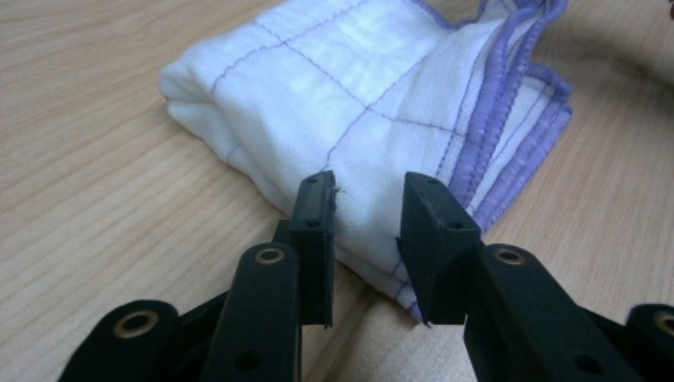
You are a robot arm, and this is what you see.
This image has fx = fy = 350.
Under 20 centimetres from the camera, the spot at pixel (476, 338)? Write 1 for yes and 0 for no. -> 1
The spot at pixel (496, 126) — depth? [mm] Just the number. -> 115
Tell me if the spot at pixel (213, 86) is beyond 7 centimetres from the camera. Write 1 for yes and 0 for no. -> 1
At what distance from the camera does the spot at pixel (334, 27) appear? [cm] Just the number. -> 15.4
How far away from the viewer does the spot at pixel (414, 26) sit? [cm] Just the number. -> 17.1
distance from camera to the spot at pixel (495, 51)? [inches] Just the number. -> 4.8
